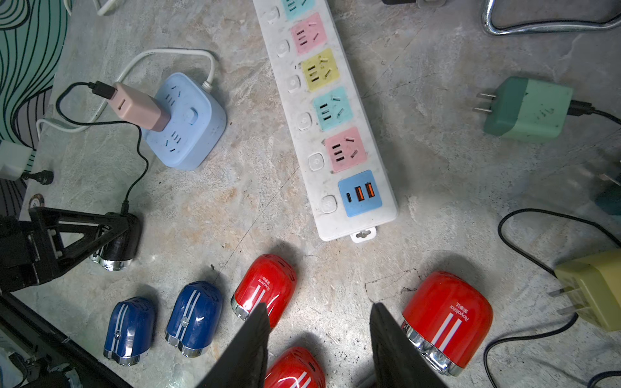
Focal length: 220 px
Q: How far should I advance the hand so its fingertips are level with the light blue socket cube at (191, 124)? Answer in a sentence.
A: The light blue socket cube at (191, 124) lies ahead of the gripper tips, along the gripper axis, by 20.5 centimeters.
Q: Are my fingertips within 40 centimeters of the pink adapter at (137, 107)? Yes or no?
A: Yes.
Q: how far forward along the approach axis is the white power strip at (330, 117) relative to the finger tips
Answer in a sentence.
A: The forward distance from the fingertips along the gripper's pointing direction to the white power strip at (330, 117) is 16.4 centimeters.
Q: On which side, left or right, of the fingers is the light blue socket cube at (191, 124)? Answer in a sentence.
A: Relative to the end effector, the light blue socket cube at (191, 124) falls on the left.
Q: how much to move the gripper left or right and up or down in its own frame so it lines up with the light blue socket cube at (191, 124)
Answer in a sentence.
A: The in-plane displacement from the gripper axis to the light blue socket cube at (191, 124) amounts to 15.2 centimeters to the left and 3.8 centimeters up.
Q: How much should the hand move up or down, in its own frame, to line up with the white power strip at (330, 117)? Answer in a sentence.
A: In the gripper's frame, the vertical correction needed to align with the white power strip at (330, 117) is 5.2 centimeters up.
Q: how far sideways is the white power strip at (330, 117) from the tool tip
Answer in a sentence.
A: Laterally, the white power strip at (330, 117) lies away from the gripper tips by 1.3 centimeters to the right.
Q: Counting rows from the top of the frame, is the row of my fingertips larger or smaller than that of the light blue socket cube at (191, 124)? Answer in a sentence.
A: The row number is larger for the fingertips.
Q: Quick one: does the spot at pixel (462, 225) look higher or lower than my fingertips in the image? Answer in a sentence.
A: In the image, the spot at pixel (462, 225) appears higher than the fingertips.
